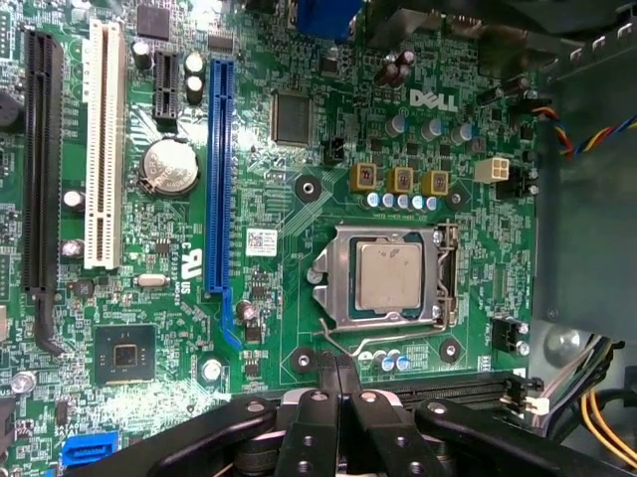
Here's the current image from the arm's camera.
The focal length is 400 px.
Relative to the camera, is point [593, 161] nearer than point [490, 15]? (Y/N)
N
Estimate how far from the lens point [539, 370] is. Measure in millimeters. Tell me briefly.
Estimated at 226 mm.
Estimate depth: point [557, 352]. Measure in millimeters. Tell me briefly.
231 mm, roughly.
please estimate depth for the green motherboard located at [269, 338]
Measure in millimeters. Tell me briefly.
Roughly 170 mm.
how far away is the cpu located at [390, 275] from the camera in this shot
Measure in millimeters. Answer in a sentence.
The depth is 178 mm.
